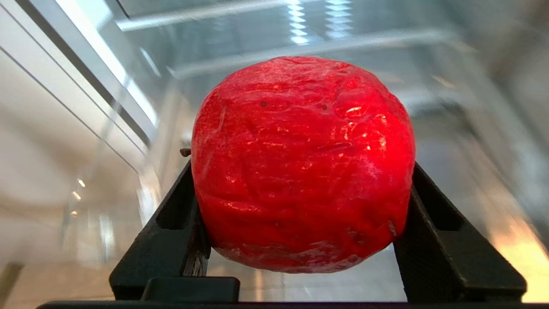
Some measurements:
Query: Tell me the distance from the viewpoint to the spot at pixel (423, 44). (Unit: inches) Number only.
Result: 17.3
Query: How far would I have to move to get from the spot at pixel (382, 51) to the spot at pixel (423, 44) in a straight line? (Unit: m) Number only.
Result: 0.061
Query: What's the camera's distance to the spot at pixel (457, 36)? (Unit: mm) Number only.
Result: 410
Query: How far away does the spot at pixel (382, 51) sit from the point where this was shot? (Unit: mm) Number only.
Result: 455
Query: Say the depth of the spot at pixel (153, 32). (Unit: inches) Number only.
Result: 14.9
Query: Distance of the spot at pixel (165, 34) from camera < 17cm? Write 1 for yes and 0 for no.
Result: 0
